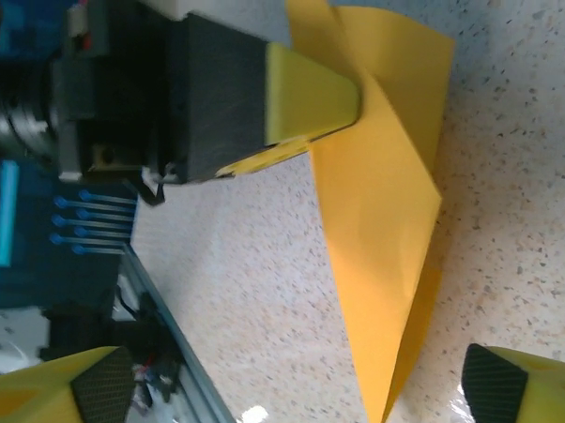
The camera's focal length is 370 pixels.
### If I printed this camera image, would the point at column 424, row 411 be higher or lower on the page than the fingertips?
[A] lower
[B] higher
A

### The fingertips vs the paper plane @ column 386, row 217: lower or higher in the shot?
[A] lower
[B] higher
A

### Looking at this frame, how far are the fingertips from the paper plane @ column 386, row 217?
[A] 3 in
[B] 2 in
A

